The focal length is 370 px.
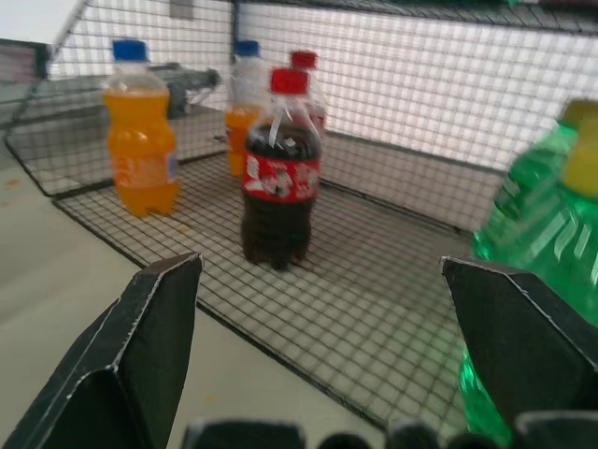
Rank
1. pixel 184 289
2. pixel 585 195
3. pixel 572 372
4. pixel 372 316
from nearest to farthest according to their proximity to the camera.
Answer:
1. pixel 572 372
2. pixel 184 289
3. pixel 585 195
4. pixel 372 316

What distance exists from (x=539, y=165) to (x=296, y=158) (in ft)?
0.572

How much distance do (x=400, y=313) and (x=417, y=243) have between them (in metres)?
0.114

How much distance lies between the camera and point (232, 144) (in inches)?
17.30

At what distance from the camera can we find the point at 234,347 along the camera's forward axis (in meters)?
0.239

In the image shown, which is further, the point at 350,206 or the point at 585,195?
the point at 350,206

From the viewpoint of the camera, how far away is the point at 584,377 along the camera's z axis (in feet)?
0.191

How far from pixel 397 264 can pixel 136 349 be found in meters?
0.304

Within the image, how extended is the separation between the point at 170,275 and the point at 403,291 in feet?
0.850

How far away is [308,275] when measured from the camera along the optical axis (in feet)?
1.026

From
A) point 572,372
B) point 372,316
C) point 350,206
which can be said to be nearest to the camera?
point 572,372

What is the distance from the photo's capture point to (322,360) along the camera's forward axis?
0.235 meters

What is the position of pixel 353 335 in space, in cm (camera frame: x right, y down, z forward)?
(4.1, 7.8, 25.8)

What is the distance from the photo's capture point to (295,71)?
266 mm

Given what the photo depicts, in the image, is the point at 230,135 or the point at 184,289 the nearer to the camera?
the point at 184,289

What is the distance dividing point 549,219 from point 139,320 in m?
0.164

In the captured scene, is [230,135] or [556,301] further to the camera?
[230,135]

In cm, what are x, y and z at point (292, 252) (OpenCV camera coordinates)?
(-0.1, 2.3, 31.4)

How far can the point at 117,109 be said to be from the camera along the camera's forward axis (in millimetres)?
320

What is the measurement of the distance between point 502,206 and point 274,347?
215mm

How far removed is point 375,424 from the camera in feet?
0.660

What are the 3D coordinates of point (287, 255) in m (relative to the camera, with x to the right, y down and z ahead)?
(-0.006, 0.026, 0.311)

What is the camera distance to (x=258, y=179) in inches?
10.82
